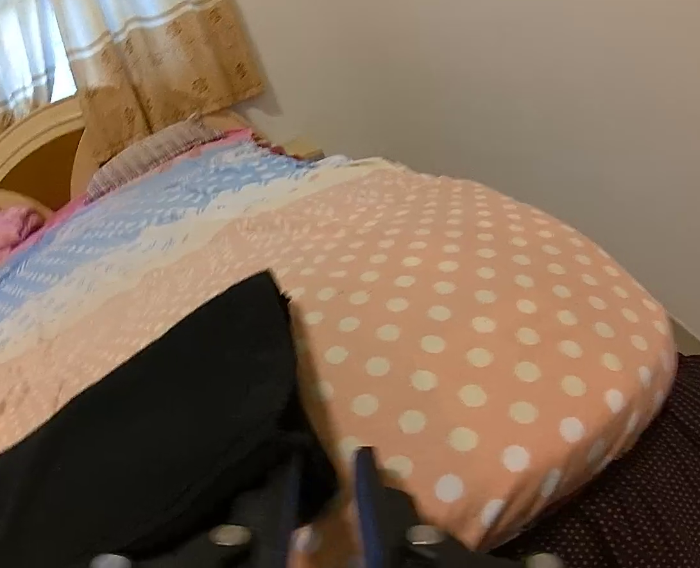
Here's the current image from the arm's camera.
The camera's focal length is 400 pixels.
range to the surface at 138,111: 1.49 meters.
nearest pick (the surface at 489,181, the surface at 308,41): The surface at 489,181.
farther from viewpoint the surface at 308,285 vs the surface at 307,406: The surface at 308,285.
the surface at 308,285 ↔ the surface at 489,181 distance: 1.33 meters.
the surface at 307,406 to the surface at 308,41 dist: 2.06 meters.
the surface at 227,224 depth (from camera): 0.45 meters.
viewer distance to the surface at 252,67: 1.69 meters.
